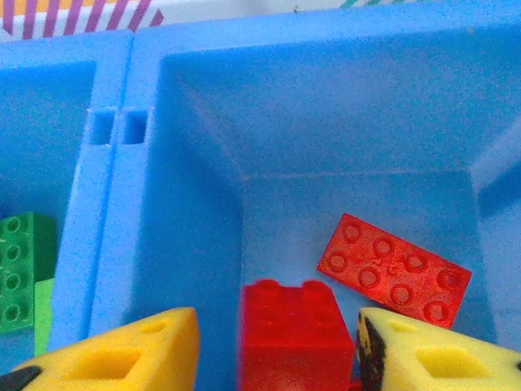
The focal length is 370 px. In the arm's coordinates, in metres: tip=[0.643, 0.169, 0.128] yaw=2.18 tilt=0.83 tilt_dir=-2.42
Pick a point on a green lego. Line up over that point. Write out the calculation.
Green lego: at (19, 258)
Spot straight below the gripper: (276, 327)
Offset right in the image ~ -0.151 m
Offset up in the image ~ 0.036 m
Image right, in the arm's axes = (cos(yaw), sin(yaw)) = (cos(2.18), sin(2.18)) = (-0.572, 0.820)
Image up, in the arm's axes = (-sin(yaw), cos(yaw)) = (-0.820, -0.572)
Move = offset right * image right + offset up * image up = -0.151 * (-0.572, 0.820) + 0.036 * (-0.820, -0.572) = (0.057, -0.144) m
Goal = tip + move = (0.643, 0.169) + (0.057, -0.144) = (0.700, 0.025) m
Distance to move = sqrt(0.057**2 + (-0.144)**2) = 0.155 m
Already lined up (within 0.02 m)? 0.155 >= 0.02, so no
